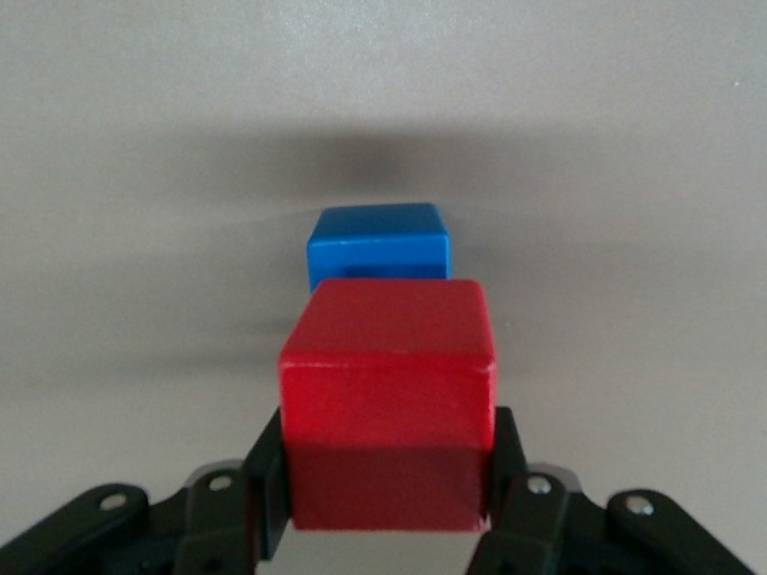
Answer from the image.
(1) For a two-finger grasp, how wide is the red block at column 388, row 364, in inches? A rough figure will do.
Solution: Something like 2 inches.
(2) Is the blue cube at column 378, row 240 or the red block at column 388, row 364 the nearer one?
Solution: The red block is closer to the camera.
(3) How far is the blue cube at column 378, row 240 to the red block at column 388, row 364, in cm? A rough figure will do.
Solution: approx 7 centimeters
